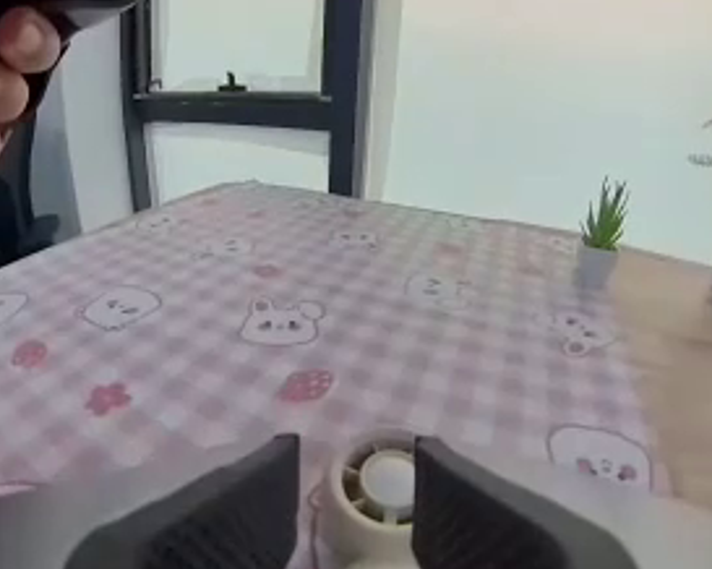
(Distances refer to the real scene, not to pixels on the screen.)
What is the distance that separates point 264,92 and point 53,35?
1198 millimetres

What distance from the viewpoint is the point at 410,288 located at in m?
0.460

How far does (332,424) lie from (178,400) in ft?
0.386

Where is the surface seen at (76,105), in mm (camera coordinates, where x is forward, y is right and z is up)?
(1119, -978, 604)

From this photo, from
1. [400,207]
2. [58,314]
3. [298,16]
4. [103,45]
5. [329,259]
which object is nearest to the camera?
[58,314]

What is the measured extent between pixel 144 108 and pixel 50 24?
1.543 meters

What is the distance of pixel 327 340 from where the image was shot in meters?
0.363

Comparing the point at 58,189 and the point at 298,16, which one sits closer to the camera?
the point at 298,16

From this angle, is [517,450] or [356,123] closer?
[517,450]

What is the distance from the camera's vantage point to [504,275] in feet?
1.643

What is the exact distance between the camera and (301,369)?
32.6 centimetres

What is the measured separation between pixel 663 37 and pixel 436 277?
3.049 ft

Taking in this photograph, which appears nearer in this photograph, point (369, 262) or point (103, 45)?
point (369, 262)

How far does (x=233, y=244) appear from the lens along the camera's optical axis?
552 mm

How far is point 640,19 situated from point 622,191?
2.272ft

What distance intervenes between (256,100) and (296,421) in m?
1.135

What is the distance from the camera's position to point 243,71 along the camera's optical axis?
1175 mm

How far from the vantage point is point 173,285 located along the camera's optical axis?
0.432 meters

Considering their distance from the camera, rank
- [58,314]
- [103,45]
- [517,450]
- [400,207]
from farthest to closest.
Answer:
1. [103,45]
2. [400,207]
3. [58,314]
4. [517,450]

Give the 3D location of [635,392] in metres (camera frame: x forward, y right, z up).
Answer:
(0.302, 0.244, -0.100)

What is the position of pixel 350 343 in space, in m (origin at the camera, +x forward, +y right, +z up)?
(0.362, -0.005, -0.054)

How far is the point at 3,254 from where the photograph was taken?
3.236 ft

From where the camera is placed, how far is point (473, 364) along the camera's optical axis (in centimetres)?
34.1
